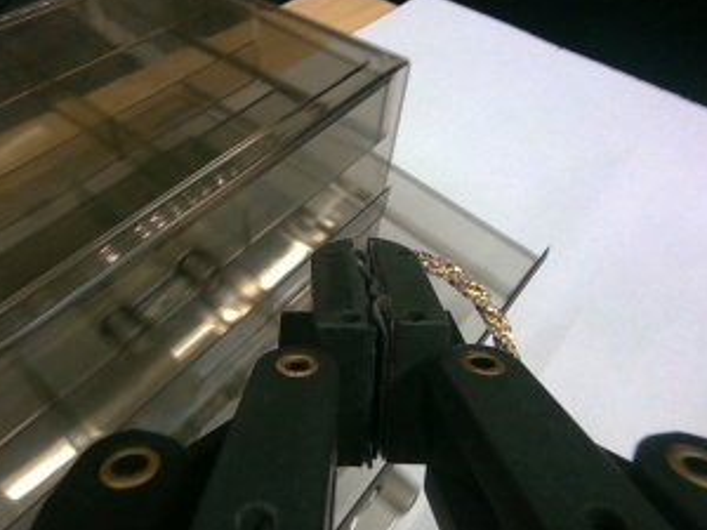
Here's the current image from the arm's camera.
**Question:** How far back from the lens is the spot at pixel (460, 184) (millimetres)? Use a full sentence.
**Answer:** Along the camera's viewing axis, the spot at pixel (460, 184) is 305 millimetres out.

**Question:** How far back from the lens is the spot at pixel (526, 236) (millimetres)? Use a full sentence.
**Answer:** Along the camera's viewing axis, the spot at pixel (526, 236) is 284 millimetres out.

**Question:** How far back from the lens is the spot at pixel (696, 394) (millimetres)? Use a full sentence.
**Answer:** Along the camera's viewing axis, the spot at pixel (696, 394) is 236 millimetres out.

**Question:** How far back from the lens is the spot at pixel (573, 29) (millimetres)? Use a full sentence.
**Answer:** Along the camera's viewing axis, the spot at pixel (573, 29) is 438 millimetres out.

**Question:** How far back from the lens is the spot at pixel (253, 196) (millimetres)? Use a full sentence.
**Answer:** Along the camera's viewing axis, the spot at pixel (253, 196) is 152 millimetres out.

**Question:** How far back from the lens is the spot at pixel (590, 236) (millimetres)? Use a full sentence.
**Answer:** Along the camera's viewing axis, the spot at pixel (590, 236) is 288 millimetres out.

